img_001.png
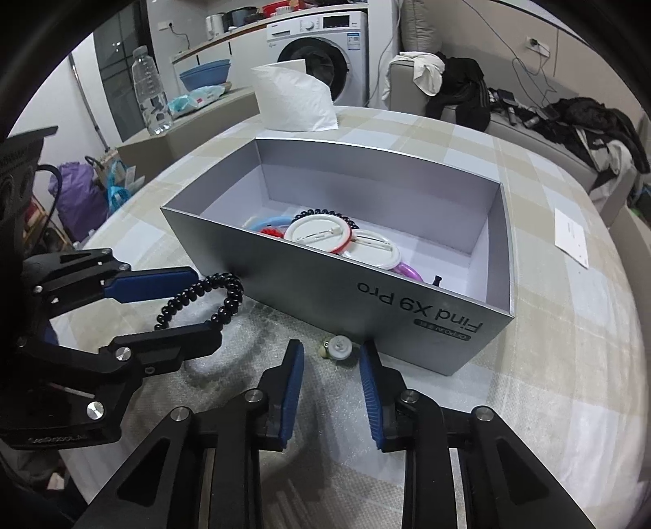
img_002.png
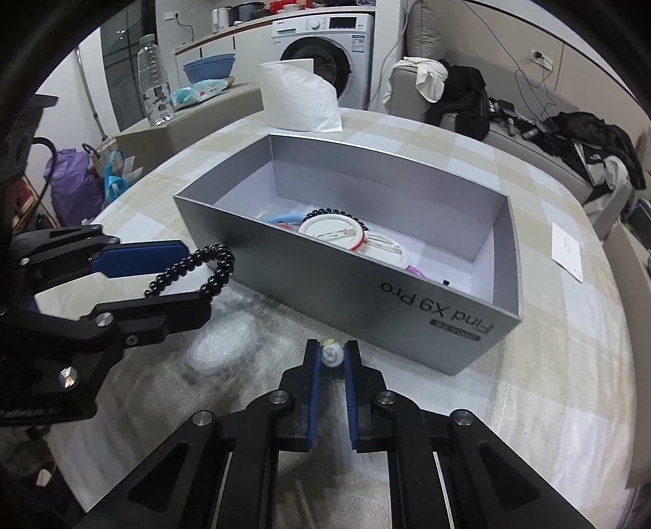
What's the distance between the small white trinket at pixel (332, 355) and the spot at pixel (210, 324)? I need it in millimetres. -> 78 millimeters
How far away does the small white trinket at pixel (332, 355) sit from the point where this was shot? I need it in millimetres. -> 114 millimeters
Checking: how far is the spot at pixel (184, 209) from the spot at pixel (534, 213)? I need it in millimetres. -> 349 millimeters
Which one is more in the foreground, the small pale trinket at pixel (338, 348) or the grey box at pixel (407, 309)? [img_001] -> the grey box
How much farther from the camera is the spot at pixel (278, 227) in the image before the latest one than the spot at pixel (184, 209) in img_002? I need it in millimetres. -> 48 millimeters
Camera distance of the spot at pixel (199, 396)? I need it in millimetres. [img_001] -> 114 millimeters
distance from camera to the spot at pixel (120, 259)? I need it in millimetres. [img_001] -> 188 millimeters
